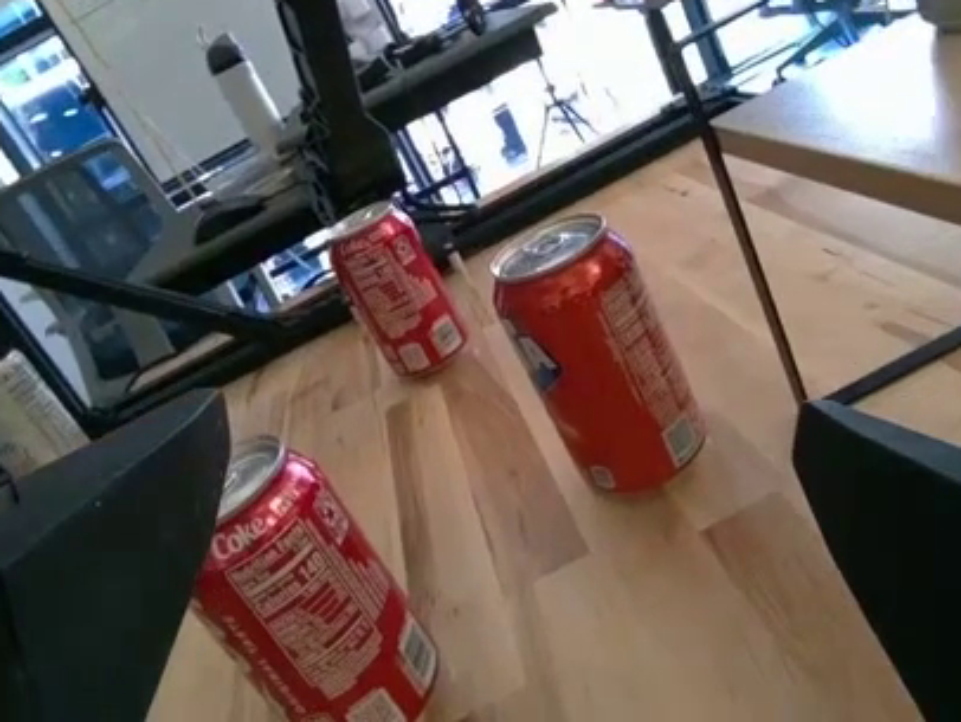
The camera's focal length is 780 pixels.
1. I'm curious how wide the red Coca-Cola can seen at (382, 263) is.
0.068 m
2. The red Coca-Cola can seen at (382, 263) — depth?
0.537 m
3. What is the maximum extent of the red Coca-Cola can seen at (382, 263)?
0.128 m
